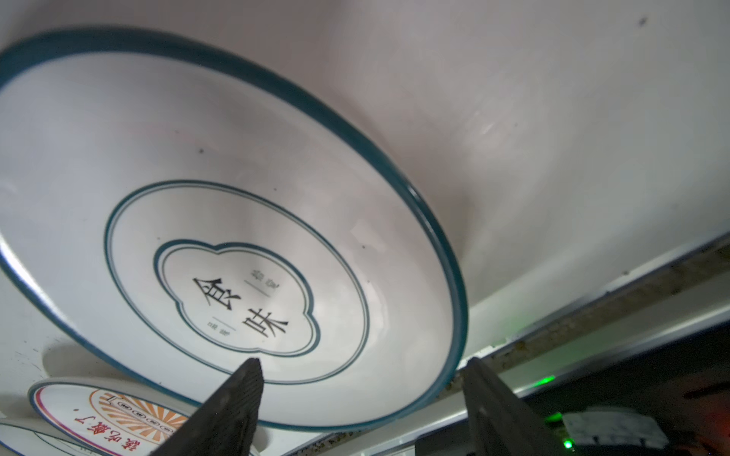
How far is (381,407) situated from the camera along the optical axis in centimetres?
13.3

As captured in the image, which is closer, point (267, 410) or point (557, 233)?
point (557, 233)

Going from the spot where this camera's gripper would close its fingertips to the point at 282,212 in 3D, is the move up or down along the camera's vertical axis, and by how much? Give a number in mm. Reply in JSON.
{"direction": "up", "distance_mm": 54}

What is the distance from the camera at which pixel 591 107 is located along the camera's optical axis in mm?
62

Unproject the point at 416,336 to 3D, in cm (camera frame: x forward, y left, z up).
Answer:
(10.9, -2.3, -4.5)

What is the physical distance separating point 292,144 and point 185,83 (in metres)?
0.029

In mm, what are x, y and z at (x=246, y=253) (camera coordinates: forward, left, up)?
(102, 47, -11)

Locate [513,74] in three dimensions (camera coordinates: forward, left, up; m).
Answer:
(0.060, -0.035, 0.033)

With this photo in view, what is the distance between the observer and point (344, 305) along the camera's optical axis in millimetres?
112

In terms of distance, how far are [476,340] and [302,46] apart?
122 mm

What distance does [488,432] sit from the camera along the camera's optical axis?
80mm

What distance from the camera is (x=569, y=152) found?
0.068 m

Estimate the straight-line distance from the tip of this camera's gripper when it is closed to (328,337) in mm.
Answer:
36

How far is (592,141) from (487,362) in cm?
11.4

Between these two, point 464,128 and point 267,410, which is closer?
point 464,128

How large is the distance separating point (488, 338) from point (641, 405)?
2.29 inches

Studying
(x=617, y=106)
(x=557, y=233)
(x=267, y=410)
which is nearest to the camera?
(x=617, y=106)

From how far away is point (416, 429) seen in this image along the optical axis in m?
0.167

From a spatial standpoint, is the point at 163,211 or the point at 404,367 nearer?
the point at 163,211

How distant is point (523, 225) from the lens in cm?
8.1

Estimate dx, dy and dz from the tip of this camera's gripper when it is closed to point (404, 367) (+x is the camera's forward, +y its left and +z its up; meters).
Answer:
(0.027, -0.020, -0.013)

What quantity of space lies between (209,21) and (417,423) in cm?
21.0

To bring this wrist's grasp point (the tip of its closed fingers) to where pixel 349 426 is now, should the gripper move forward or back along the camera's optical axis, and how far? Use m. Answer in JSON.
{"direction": "forward", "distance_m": 0.047}

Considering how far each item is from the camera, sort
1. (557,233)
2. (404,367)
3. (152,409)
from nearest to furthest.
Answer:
1. (557,233)
2. (404,367)
3. (152,409)

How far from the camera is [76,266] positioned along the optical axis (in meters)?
0.117

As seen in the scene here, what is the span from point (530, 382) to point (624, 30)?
0.434 ft

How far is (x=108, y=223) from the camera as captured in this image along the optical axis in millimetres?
100
